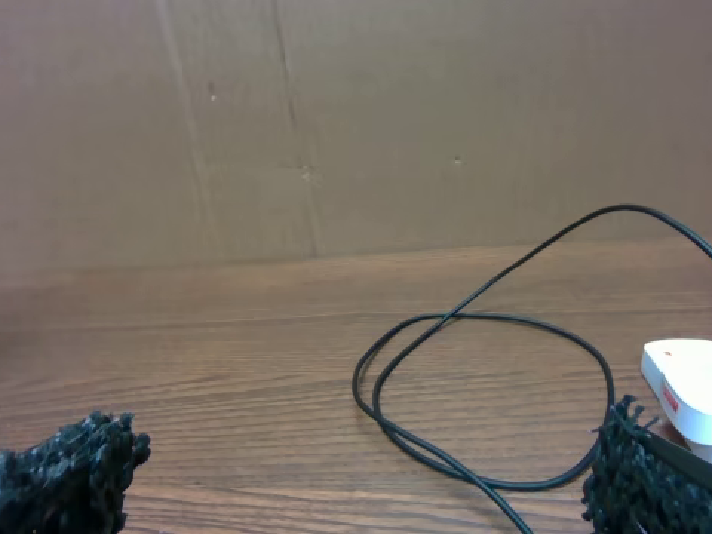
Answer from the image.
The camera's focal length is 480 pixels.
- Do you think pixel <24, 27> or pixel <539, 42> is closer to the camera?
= pixel <539, 42>
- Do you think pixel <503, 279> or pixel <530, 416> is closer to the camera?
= pixel <530, 416>
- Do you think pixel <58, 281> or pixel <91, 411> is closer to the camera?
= pixel <91, 411>
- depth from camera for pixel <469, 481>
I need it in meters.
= 0.30
